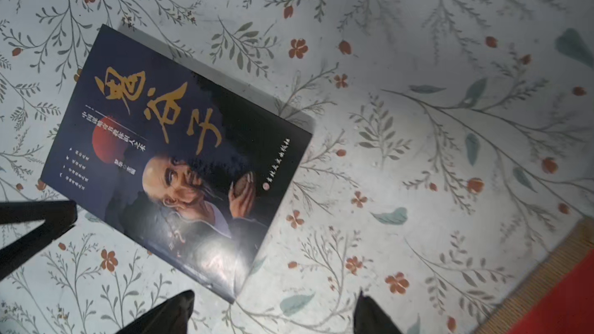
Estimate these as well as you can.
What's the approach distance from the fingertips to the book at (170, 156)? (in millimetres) The book at (170, 156) is 153 millimetres ahead.
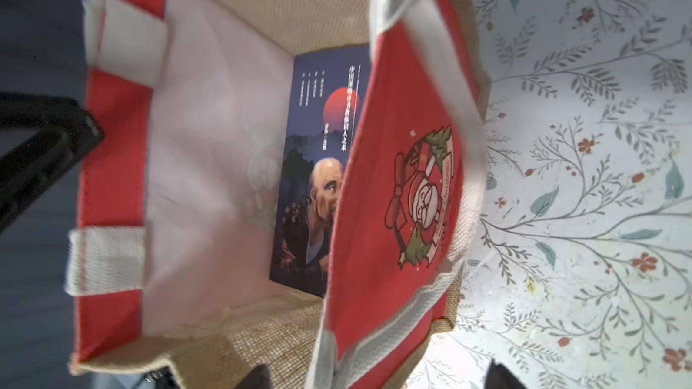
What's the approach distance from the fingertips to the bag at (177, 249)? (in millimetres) The bag at (177, 249) is 135 millimetres ahead.
